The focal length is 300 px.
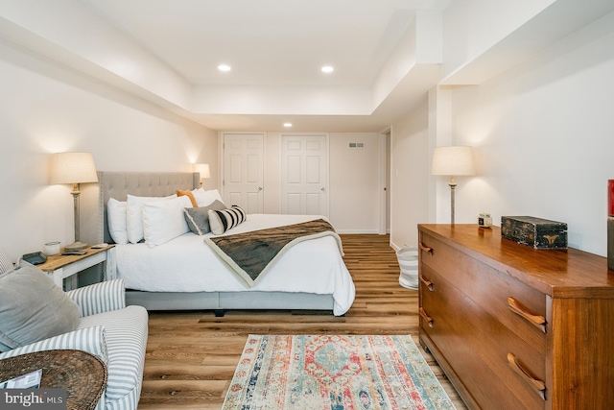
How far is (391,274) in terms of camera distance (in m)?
3.71

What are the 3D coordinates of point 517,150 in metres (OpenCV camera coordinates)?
(1.34, -0.35, 1.90)

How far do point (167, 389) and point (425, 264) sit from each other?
1762mm

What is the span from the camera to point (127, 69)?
9.16ft

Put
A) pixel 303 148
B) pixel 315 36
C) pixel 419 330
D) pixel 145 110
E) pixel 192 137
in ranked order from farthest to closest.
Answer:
1. pixel 303 148
2. pixel 192 137
3. pixel 145 110
4. pixel 315 36
5. pixel 419 330

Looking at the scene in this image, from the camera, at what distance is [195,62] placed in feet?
11.4

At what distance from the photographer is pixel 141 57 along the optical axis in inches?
119

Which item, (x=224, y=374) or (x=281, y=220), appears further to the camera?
(x=281, y=220)

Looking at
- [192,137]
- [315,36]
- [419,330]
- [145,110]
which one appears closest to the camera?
[419,330]

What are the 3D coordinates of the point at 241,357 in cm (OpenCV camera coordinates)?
(-44, 102, 199)

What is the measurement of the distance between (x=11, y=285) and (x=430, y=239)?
2.13m

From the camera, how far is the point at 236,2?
228 centimetres

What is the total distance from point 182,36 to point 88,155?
4.63 feet

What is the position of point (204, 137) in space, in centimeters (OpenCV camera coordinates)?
(-182, -120, 531)

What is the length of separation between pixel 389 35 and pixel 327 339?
2.70m

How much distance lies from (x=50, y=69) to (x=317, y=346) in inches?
113

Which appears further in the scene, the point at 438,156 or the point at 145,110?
the point at 145,110

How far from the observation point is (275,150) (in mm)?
6148

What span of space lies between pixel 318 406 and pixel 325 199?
4865mm

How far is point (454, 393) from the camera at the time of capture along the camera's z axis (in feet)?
5.45

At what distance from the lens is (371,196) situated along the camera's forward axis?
6.31 m

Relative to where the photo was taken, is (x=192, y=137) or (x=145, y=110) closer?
(x=145, y=110)

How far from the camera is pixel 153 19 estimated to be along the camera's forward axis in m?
2.53
